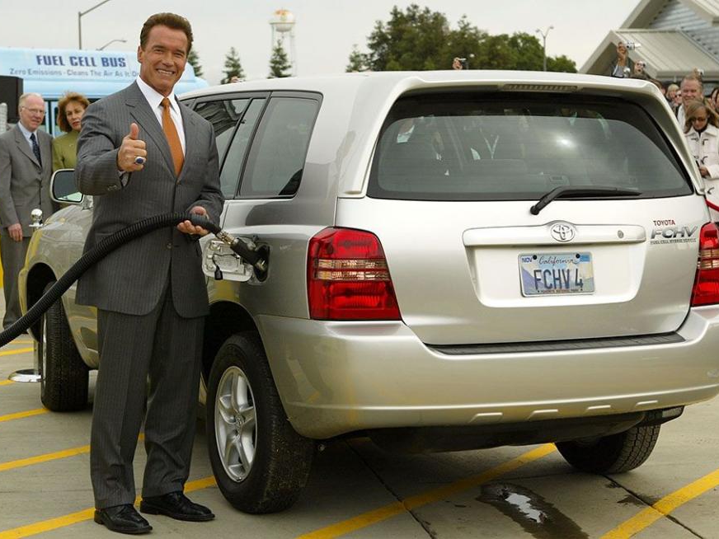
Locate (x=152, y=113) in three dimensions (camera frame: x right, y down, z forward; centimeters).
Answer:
(-81, -61, 493)

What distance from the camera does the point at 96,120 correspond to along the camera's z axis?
4.81 metres

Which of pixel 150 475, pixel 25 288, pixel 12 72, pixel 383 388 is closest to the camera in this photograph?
pixel 383 388

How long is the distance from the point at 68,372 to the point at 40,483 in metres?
1.58

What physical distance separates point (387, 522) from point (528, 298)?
121 cm

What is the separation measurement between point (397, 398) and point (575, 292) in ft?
2.59

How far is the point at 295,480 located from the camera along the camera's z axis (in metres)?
5.00

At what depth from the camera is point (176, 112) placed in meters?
5.05

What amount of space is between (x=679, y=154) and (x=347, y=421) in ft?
5.90

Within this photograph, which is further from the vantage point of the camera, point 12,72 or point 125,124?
point 12,72

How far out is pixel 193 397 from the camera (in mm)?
5250

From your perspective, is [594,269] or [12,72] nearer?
[594,269]

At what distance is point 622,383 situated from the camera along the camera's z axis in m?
4.69

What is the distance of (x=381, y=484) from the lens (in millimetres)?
5801

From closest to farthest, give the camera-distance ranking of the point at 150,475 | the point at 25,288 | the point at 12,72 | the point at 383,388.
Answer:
the point at 383,388
the point at 150,475
the point at 25,288
the point at 12,72

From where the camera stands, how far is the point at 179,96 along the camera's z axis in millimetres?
6257

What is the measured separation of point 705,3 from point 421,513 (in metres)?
35.4

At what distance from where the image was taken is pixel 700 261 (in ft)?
16.4

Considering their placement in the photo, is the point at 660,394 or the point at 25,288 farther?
the point at 25,288

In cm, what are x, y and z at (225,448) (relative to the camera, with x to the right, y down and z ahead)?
(-56, 75, 528)

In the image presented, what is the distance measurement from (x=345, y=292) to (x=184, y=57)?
1257 millimetres

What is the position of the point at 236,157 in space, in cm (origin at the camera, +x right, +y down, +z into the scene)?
(-54, -50, 560)

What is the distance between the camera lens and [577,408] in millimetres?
4637
